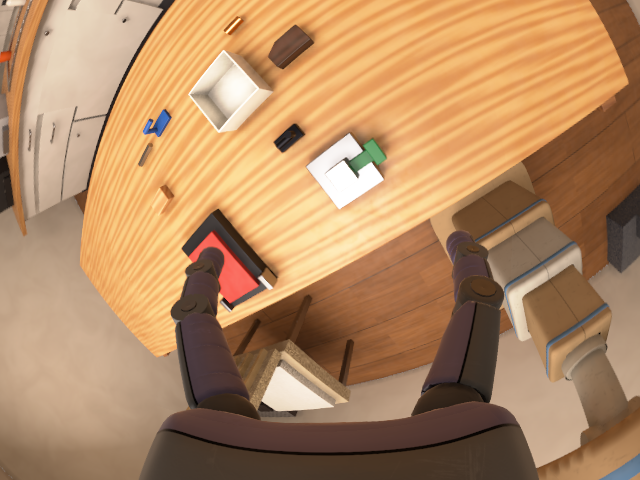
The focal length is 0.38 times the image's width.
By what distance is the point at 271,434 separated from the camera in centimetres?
3.5

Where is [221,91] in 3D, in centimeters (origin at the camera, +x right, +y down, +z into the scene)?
(-17.8, -26.8, 35.9)

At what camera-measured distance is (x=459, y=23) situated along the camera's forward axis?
22.7cm

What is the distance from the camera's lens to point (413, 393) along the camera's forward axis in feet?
4.841

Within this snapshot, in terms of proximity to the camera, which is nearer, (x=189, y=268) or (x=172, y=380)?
(x=189, y=268)

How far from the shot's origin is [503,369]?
1115 millimetres

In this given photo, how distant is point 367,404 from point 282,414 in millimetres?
894

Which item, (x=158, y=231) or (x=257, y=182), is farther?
(x=158, y=231)

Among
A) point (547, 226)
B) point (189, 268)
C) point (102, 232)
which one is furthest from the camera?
point (102, 232)

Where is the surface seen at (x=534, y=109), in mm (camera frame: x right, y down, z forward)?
(357, -217, 252)

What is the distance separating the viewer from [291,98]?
0.353 m

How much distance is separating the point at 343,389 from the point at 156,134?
1.473m

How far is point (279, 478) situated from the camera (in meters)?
0.023

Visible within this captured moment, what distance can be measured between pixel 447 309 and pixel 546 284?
100.2 cm

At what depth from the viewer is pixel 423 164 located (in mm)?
354

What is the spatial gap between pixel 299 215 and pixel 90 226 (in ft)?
3.046

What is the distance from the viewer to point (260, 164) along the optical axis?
419 millimetres

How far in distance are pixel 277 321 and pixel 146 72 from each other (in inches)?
66.59

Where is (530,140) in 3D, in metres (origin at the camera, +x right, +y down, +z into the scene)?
(0.355, -0.168, 0.279)

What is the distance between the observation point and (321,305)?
1551mm

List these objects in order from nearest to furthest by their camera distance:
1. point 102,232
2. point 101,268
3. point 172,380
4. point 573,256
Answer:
point 573,256
point 102,232
point 101,268
point 172,380

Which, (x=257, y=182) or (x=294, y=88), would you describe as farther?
(x=257, y=182)

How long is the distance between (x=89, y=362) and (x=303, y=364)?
2207 millimetres
